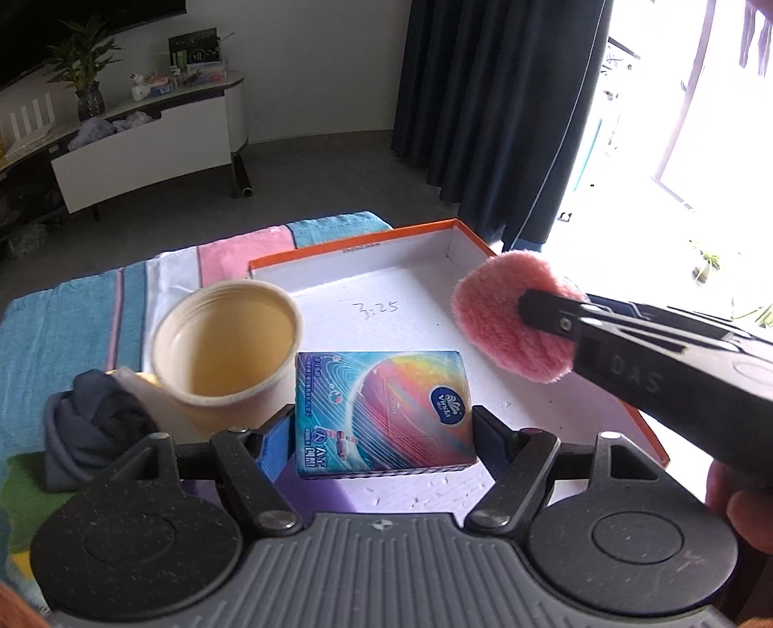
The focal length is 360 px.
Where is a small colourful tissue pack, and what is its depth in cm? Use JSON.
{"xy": [371, 413], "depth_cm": 12.8}
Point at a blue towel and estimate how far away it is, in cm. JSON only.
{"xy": [334, 227], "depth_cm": 41.9}
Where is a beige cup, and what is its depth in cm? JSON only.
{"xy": [223, 351], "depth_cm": 21.4}
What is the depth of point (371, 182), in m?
1.28
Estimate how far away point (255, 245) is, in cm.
37.9
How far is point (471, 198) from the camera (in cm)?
106.0
